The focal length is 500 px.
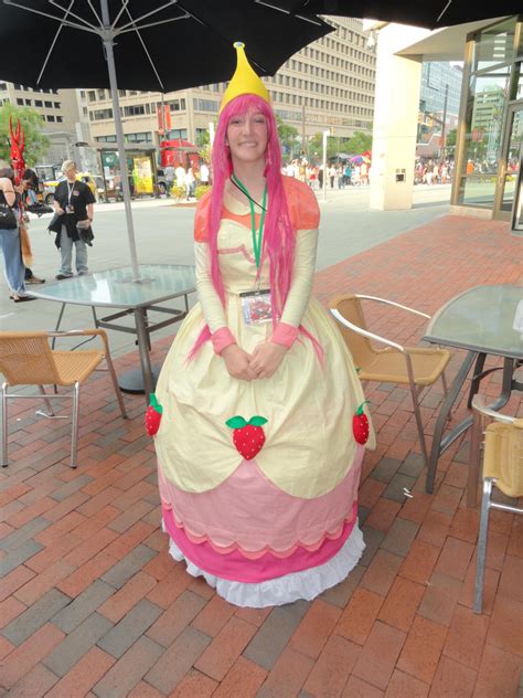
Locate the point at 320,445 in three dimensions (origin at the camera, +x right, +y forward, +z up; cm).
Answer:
(22, 188, -37)

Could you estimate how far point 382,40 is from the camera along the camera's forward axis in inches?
608

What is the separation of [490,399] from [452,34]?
43.5 feet

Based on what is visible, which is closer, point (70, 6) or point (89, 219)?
point (70, 6)

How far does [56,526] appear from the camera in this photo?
2.50 m

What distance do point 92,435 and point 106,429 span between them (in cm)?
11

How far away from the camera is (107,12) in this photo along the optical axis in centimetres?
320

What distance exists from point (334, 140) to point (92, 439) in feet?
277

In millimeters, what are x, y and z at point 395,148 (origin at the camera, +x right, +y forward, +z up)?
(4416, 16312, 6597)

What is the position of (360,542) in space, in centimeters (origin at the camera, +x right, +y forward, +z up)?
(45, 225, -88)

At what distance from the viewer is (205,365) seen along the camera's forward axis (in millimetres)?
1962

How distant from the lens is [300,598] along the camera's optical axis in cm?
201

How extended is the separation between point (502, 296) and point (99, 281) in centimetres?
298

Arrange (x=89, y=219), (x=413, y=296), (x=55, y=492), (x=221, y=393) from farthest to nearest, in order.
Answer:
(x=89, y=219)
(x=413, y=296)
(x=55, y=492)
(x=221, y=393)

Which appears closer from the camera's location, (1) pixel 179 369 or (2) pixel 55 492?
(1) pixel 179 369

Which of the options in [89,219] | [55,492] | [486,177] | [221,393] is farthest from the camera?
[486,177]

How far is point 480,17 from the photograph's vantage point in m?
3.13

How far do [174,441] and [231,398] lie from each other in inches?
12.7

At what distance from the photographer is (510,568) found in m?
2.14

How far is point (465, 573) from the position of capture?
212 cm

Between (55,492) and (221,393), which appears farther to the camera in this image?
(55,492)

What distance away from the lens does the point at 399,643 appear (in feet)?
5.98

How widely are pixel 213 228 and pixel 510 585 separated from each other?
6.24ft
